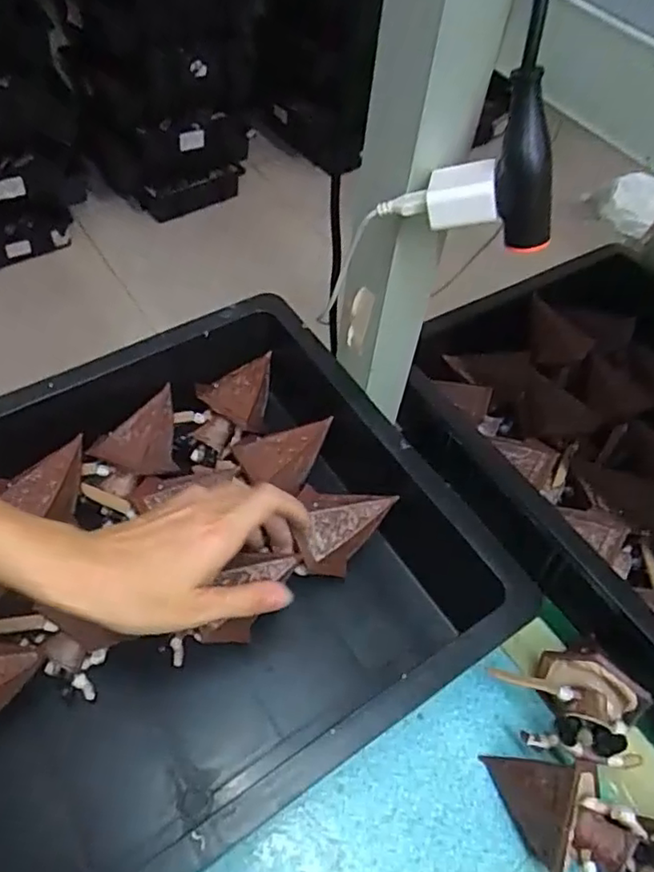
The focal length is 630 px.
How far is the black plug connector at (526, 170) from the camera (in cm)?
28.7
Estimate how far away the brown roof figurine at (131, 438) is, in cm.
47.3
